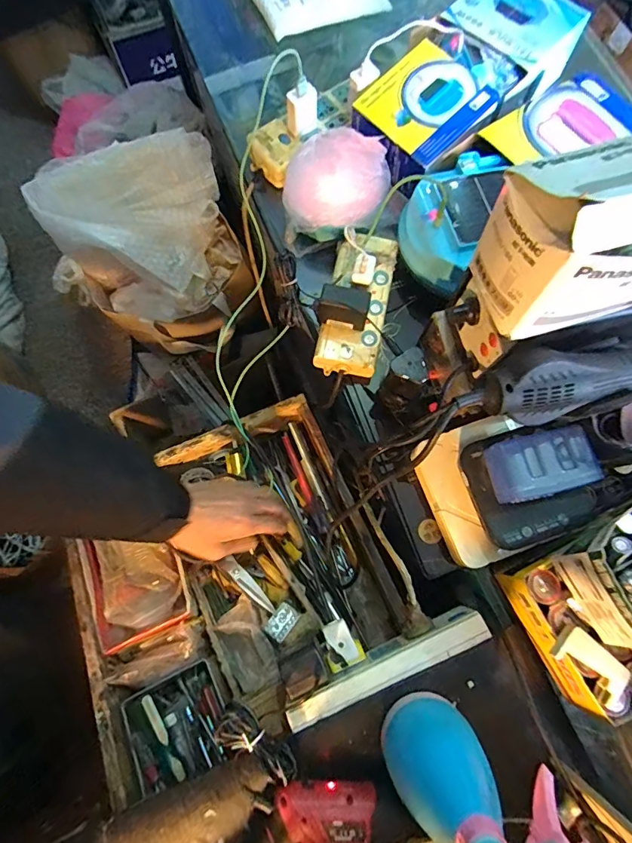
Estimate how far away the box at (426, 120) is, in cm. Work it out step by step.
Endpoints: (391, 181), (498, 93)
True size ≈ 17.5 cm
Size in the image = √((498 − 391)² + (181 − 93)²) = 139 px
Focal length ≈ 440 px
Depth = focal length × true size ÷ size in the image = 440 × 17.5 ÷ 139 = 55.4 cm
